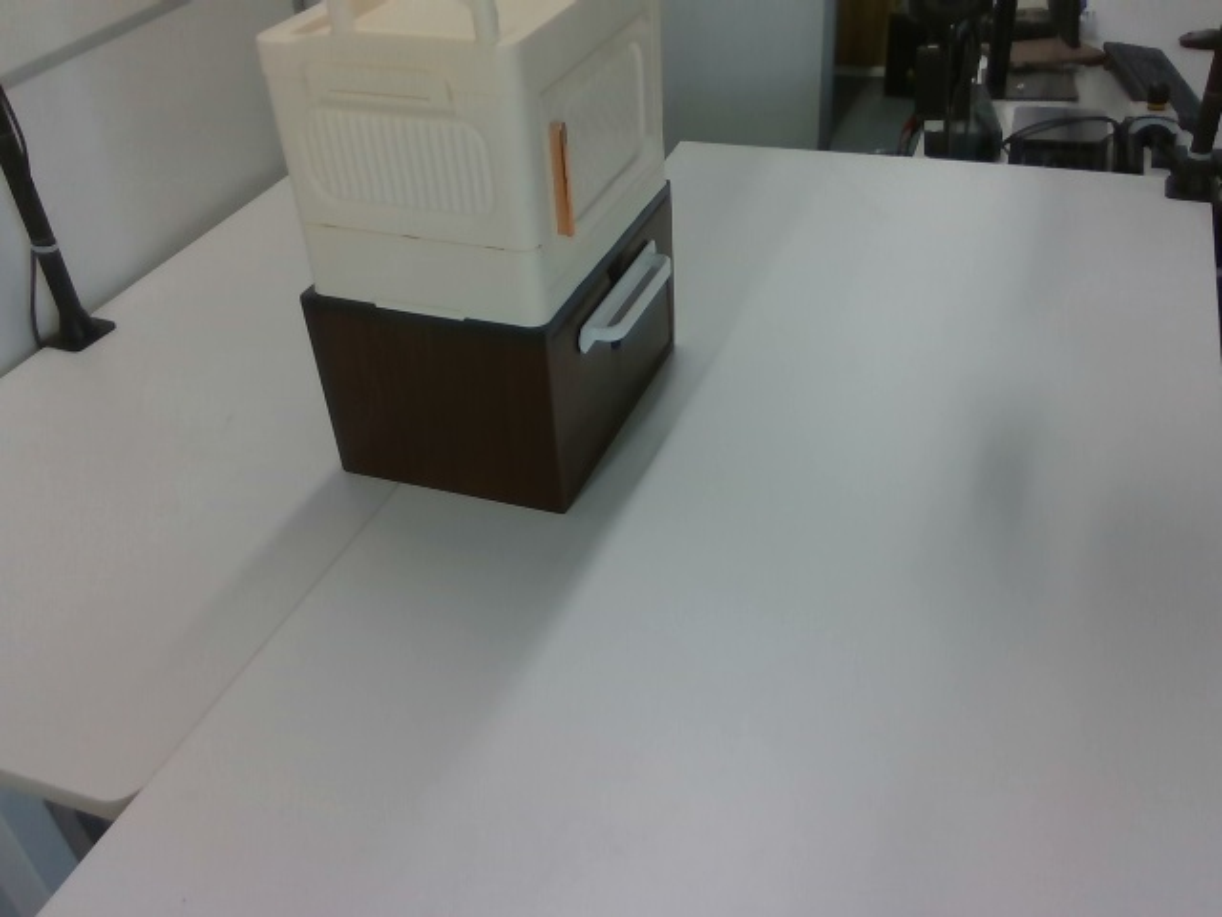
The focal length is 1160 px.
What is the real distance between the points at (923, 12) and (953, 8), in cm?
2.7
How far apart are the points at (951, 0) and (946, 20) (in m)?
0.016
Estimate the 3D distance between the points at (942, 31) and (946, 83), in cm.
4.9
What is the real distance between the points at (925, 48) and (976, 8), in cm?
5.7
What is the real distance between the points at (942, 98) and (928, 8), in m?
0.079
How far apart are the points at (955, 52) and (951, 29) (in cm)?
2.2
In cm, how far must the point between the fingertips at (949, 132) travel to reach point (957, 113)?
4.3
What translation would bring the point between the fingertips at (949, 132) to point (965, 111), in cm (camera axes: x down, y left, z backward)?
-2.8, -2.2, -2.6
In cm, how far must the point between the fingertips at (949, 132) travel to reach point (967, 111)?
4.4
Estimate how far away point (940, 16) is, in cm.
101.5
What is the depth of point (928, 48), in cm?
100.6
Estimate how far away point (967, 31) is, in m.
1.057
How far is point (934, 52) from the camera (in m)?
1.005
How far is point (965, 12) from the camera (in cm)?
100.9
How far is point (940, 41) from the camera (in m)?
1.021
